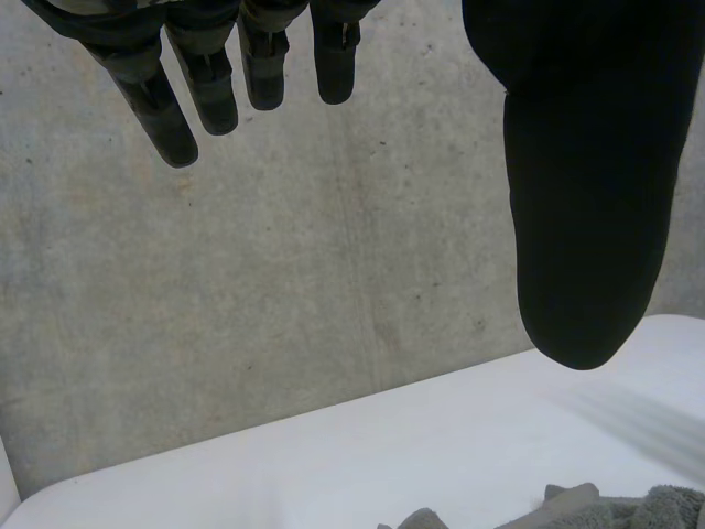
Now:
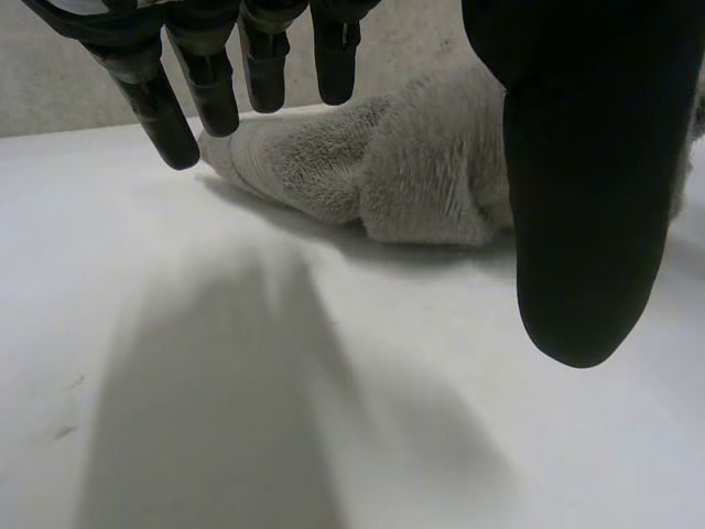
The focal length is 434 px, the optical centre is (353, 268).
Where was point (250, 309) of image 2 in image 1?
out of view
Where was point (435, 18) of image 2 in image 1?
[466, 306]
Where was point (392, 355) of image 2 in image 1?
out of view
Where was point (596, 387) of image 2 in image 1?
out of view
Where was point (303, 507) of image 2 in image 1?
out of view
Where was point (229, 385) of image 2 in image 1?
out of view
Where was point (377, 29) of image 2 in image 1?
[417, 325]
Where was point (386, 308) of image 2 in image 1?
out of view
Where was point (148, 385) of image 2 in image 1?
out of view
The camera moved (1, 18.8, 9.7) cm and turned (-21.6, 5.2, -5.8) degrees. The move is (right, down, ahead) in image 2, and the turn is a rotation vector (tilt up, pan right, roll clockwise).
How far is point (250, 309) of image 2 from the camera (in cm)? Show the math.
Match in image 1: out of view, so can't triangulate
Depth: about 19.9 cm
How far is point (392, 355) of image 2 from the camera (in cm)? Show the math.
Match in image 1: out of view, so can't triangulate
Depth: about 16.7 cm
